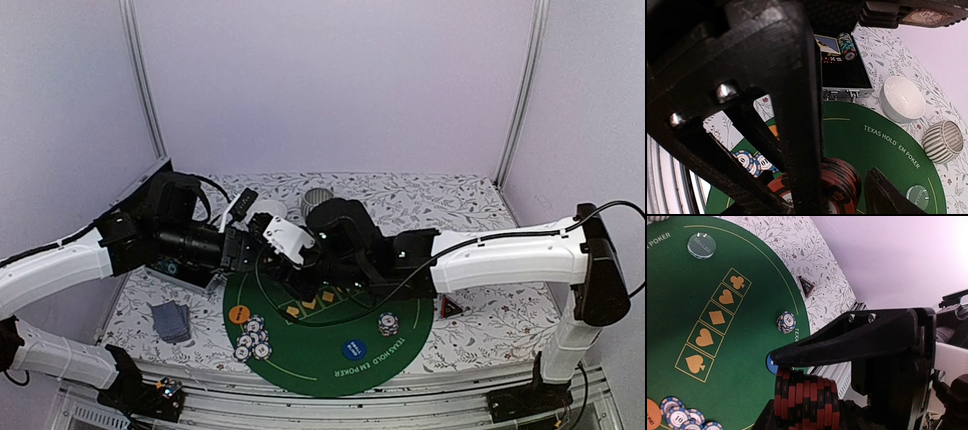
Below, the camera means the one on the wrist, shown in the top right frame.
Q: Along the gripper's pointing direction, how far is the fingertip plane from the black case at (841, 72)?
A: 34.2 cm
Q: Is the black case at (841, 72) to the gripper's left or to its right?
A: right
